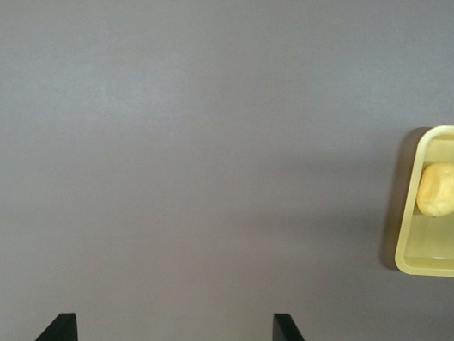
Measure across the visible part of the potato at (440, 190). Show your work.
Actual size: about 9.1 cm
Edges: (434, 216), (447, 162)
Size in pixels = sqrt((447 - 434)^2 + (216 - 162)^2) = 56 px
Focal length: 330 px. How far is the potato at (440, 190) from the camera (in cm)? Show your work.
Distance from the camera = focal length * actual size / size in pixels = 330 * 9.1 / 56 = 53.6 cm
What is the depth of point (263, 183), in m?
0.597
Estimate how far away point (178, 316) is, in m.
0.678
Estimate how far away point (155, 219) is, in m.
0.629
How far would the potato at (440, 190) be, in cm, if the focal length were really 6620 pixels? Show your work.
Distance from the camera = focal length * actual size / size in pixels = 6620 * 9.1 / 56 = 1075.8 cm
